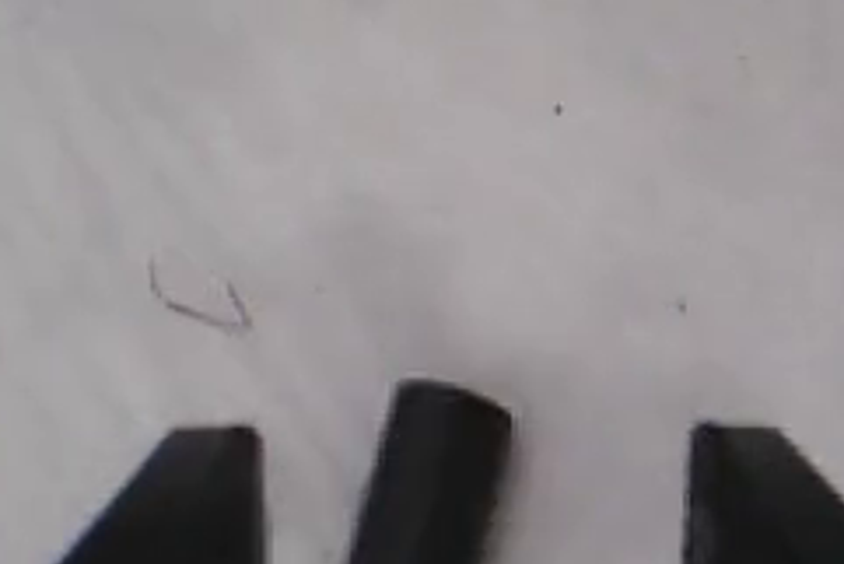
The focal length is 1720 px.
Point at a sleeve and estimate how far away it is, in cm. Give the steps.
Position in the image: (425, 520)
Opposite edges: (363, 504), (488, 538)
Size in the image = √((488 − 363)² + (538 − 504)²) = 130 px
Real size ≈ 1.8 cm
Depth = focal length × real size ÷ size in the image = 1720 × 1.8 ÷ 130 = 23.8 cm
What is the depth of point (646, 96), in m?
0.277
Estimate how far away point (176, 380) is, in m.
0.251
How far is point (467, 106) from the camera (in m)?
0.273
